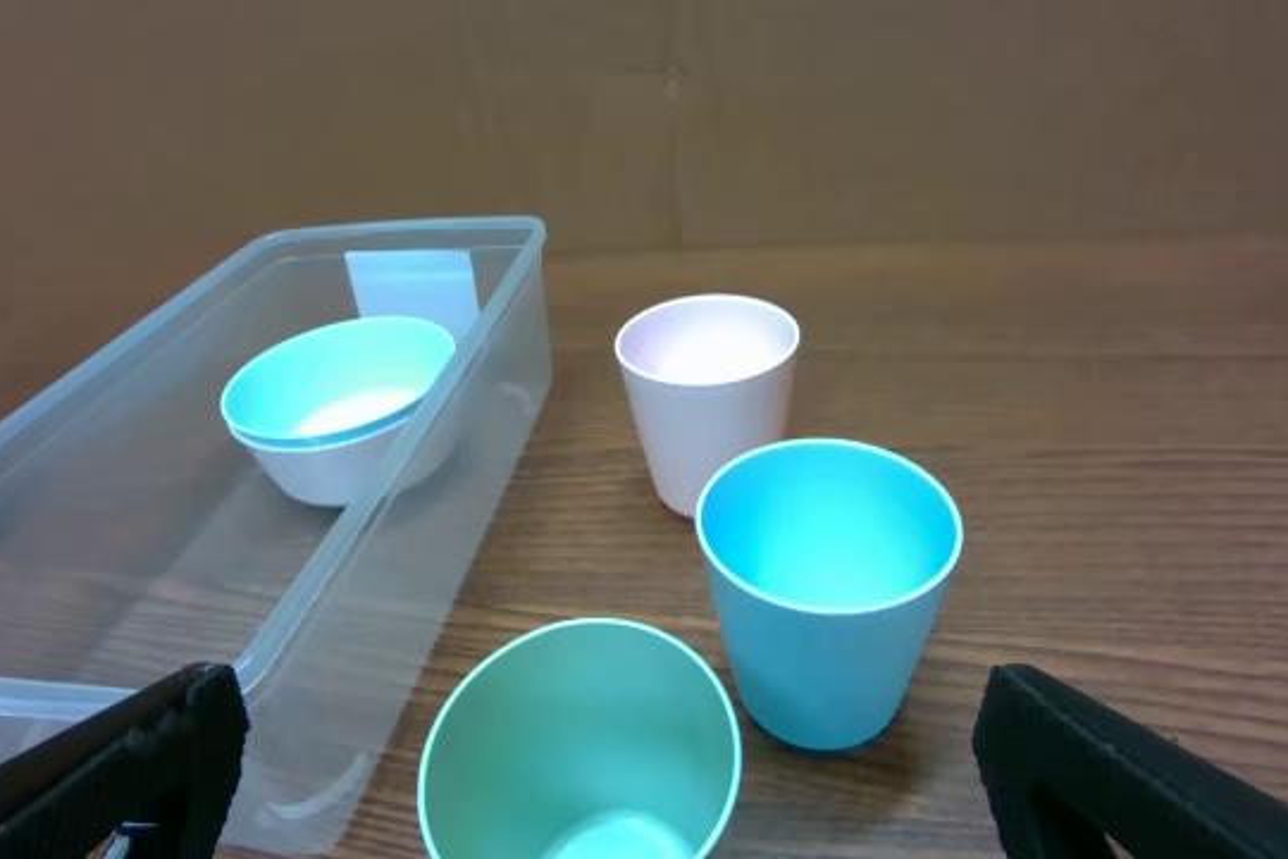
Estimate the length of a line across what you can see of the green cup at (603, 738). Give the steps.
Physical size ~ 7.4 cm
Opposite edges: (430, 738), (738, 738)
Size in pixels = 738 - 430 = 308 px
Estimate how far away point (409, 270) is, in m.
0.458
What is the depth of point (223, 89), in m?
0.621
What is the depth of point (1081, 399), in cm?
39.6
